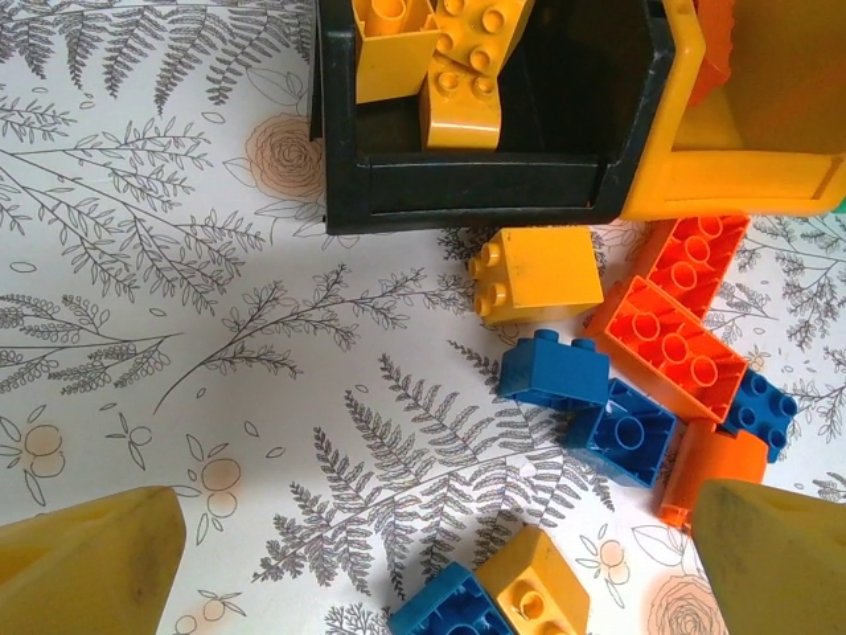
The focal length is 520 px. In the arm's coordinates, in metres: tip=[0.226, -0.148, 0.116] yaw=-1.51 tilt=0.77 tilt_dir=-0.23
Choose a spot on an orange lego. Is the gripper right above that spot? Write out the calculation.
Orange lego: at (536, 274)
Spot straight below the gripper: (359, 486)
Error right in the picture ≈ 0.060 m
Error up in the picture ≈ 0.076 m
Picture right, in the arm's axes = (cos(yaw), sin(yaw)) = (cos(-1.51), sin(-1.51)) = (0.061, -0.998)
Picture up, in the arm's axes = (-sin(yaw), cos(yaw)) = (0.998, 0.061)
Move = error right · picture right + error up · picture up = 0.060 · (0.061, -0.998) + 0.076 · (0.998, 0.061) = (0.080, -0.055) m
Goal = tip + move = (0.226, -0.148) + (0.080, -0.055) = (0.306, -0.203) m
Distance to move = √(0.080² + (-0.055)²) = 0.097 m
Lined up (within 0.02 m)? 0.097 ≥ 0.02, so no
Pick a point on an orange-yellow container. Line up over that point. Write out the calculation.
Orange-yellow container: at (694, 164)
Spot straight below the gripper: (359, 486)
Error right in the picture ≈ 0.126 m
Error up in the picture ≈ 0.123 m
Picture right, in the arm's axes = (cos(yaw), sin(yaw)) = (cos(-1.51), sin(-1.51)) = (0.061, -0.998)
Picture up, in the arm's axes = (-sin(yaw), cos(yaw)) = (0.998, 0.061)
Move = error right · picture right + error up · picture up = 0.126 · (0.061, -0.998) + 0.123 · (0.998, 0.061) = (0.130, -0.118) m
Goal = tip + move = (0.226, -0.148) + (0.130, -0.118) = (0.356, -0.266) m
Distance to move = √(0.130² + (-0.118)²) = 0.176 m
Lined up before moving (within 0.02 m)? 0.176 ≥ 0.02, so no
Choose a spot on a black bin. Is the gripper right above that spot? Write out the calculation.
Black bin: at (583, 80)
Spot straight below the gripper: (359, 486)
Error right in the picture ≈ 0.081 m
Error up in the picture ≈ 0.157 m
Picture right, in the arm's axes = (cos(yaw), sin(yaw)) = (cos(-1.51), sin(-1.51)) = (0.061, -0.998)
Picture up, in the arm's axes = (-sin(yaw), cos(yaw)) = (0.998, 0.061)
Move = error right · picture right + error up · picture up = 0.081 · (0.061, -0.998) + 0.157 · (0.998, 0.061) = (0.162, -0.071) m
Goal = tip + move = (0.226, -0.148) + (0.162, -0.071) = (0.388, -0.219) m
Distance to move = √(0.162² + (-0.071)²) = 0.177 m
Lined up (within 0.02 m)? 0.177 ≥ 0.02, so no
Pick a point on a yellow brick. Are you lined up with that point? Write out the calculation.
Yellow brick: at (459, 99)
Spot straight below the gripper: (359, 486)
Error right in the picture ≈ 0.034 m
Error up in the picture ≈ 0.153 m
Picture right, in the arm's axes = (cos(yaw), sin(yaw)) = (cos(-1.51), sin(-1.51)) = (0.061, -0.998)
Picture up, in the arm's axes = (-sin(yaw), cos(yaw)) = (0.998, 0.061)
Move = error right · picture right + error up · picture up = 0.034 · (0.061, -0.998) + 0.153 · (0.998, 0.061) = (0.155, -0.025) m
Goal = tip + move = (0.226, -0.148) + (0.155, -0.025) = (0.381, -0.173) m
Distance to move = √(0.155² + (-0.025)²) = 0.157 m
Lined up (within 0.02 m)? 0.157 ≥ 0.02, so no
